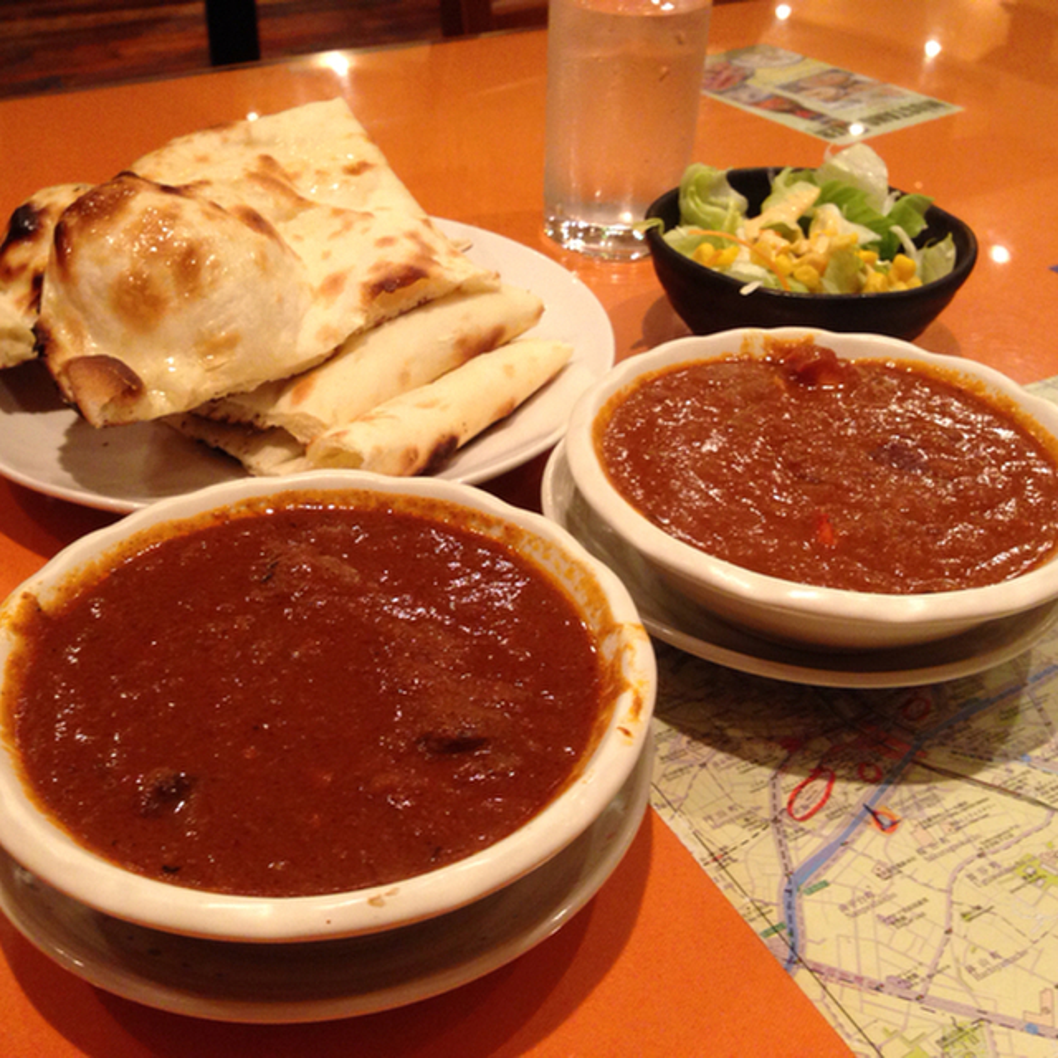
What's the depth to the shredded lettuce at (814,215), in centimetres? 66.3 cm
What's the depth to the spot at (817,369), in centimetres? 54.4 cm
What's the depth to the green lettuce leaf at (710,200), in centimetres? 66.8 cm
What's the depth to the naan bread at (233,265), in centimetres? 54.6 cm
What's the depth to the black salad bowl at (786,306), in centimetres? 58.7 cm
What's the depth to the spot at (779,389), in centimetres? 54.3 cm
